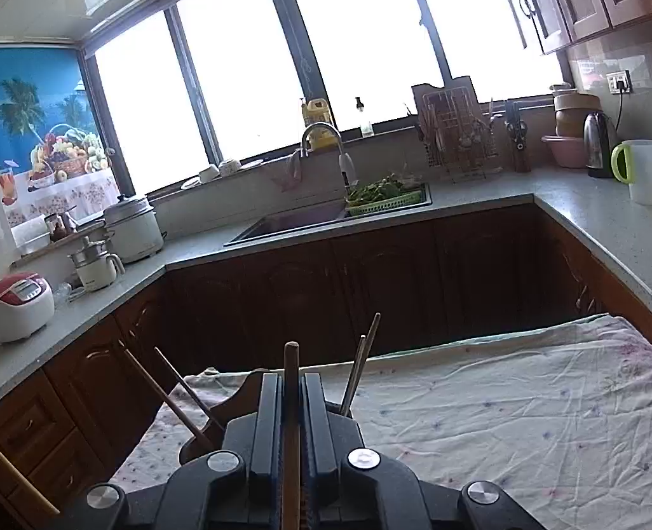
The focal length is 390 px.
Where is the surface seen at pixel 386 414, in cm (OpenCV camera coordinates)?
(8.3, 19.6, 48.9)

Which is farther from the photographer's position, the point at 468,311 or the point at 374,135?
the point at 374,135

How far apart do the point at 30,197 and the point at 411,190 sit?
1808 millimetres

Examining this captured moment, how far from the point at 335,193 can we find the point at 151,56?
56.58 inches

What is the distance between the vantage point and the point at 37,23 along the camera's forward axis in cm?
142.6

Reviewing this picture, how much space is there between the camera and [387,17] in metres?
1.663

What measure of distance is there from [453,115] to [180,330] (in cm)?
143.7

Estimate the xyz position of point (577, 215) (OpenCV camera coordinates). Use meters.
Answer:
(0.639, -0.130, 0.839)

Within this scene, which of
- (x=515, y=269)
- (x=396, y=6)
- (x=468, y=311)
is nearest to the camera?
(x=515, y=269)

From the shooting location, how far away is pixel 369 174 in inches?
68.27

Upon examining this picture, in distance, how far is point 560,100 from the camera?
1277mm

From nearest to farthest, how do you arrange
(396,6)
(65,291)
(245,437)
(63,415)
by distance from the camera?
1. (245,437)
2. (63,415)
3. (65,291)
4. (396,6)

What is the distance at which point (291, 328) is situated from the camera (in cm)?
151.1

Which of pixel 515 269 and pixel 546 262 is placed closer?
pixel 546 262

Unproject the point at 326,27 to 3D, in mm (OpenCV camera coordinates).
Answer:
(33, -1217, 1747)

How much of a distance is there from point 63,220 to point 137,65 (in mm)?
1099

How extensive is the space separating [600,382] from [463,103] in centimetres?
130.0

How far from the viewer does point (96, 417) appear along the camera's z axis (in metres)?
1.054

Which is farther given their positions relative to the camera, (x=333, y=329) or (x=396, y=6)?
(x=396, y=6)

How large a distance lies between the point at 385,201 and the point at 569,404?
106.3cm

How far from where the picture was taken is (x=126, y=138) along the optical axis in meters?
2.188

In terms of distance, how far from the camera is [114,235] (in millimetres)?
1728

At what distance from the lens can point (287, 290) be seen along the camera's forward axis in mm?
1452
